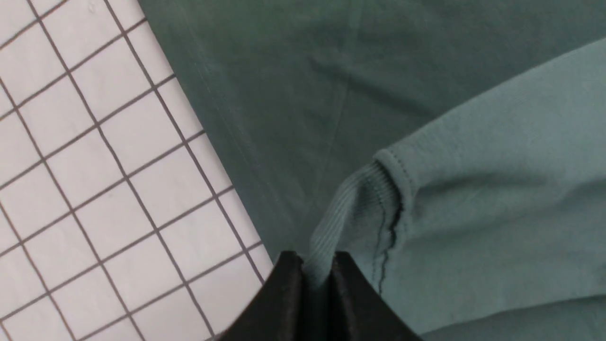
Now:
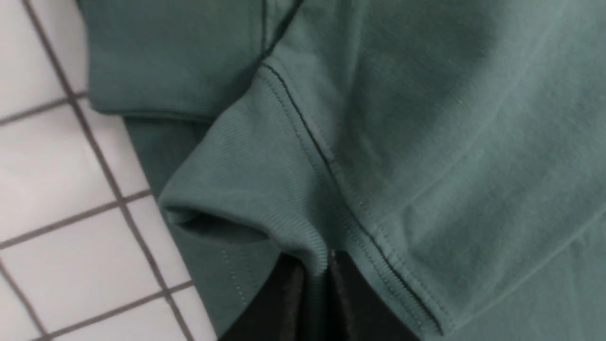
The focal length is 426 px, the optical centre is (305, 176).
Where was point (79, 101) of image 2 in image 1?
[250, 249]
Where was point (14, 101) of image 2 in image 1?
[220, 253]
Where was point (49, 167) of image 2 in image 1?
[239, 286]
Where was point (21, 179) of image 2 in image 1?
[226, 293]
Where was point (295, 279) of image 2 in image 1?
on the gripper
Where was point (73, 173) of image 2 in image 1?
[250, 287]
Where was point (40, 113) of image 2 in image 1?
[232, 258]
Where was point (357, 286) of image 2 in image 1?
on the gripper
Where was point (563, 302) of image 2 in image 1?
out of view
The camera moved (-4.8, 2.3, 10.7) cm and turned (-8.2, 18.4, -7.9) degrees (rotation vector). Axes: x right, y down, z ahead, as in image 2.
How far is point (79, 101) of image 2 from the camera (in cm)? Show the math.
Match in image 1: (250, 249)
Lens distortion: small
Without the rotation = (250, 249) rotated by (8.2, -18.4, 7.9) degrees = (95, 172)
Parallax in y = 172 - 101 = 71 px
Pixels from centre = 172 - 176 = -4 px
Depth = (focal length × move down - pixels from centre × move ahead) / parallax = (426 × 2.3 - (-4) × 10.7) / 71 = (979.8 - (-42.8)) / 71 = 1022.6 / 71 = 14.4 cm
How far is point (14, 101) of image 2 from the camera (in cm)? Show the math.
Match in image 1: (220, 253)
Lens distortion: small
Without the rotation = (220, 253) rotated by (8.2, -18.4, 7.9) degrees = (58, 173)
Parallax in y = 173 - 101 = 72 px
Pixels from centre = 173 - 176 = -3 px
Depth = (focal length × move down - pixels from centre × move ahead) / parallax = (426 × 2.3 - (-3) × 10.7) / 72 = (979.8 - (-32.1)) / 72 = 1011.9 / 72 = 14.1 cm
